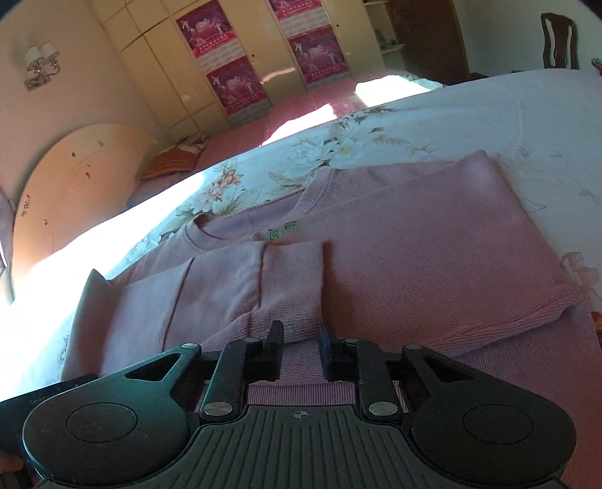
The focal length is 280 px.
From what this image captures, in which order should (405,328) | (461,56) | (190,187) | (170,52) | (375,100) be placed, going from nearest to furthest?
(405,328), (190,187), (375,100), (170,52), (461,56)

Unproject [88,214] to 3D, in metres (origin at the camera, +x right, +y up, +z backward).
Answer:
(-1.161, 0.252, -1.193)

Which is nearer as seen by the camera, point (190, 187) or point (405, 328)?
point (405, 328)

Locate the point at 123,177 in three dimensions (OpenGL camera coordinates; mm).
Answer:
(-1174, 545, -1521)

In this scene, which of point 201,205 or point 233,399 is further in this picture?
point 201,205

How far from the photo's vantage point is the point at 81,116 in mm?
1223

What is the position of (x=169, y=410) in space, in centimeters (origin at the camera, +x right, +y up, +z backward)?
(-3.0, -3.4, -5.2)

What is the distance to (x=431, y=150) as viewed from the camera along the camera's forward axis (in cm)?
28.0

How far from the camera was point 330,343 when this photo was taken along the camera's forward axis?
0.332ft

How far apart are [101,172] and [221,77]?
130.7cm

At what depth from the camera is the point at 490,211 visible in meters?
0.19

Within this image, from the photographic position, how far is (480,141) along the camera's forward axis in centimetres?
25.7

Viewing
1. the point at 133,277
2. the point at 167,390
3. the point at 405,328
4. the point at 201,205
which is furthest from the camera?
the point at 201,205

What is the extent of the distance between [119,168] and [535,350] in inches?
79.82

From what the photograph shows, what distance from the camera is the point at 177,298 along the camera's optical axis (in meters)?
0.26

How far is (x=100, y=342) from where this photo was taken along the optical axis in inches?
10.87

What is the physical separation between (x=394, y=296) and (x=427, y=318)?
0.03 meters

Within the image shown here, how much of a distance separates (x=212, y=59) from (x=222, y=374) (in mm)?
2559

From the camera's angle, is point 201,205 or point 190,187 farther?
point 190,187

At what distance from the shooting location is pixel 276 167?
38.9cm

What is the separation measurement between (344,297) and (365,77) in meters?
1.83

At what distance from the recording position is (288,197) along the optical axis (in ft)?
1.00

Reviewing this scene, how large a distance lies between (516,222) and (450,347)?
11.6cm
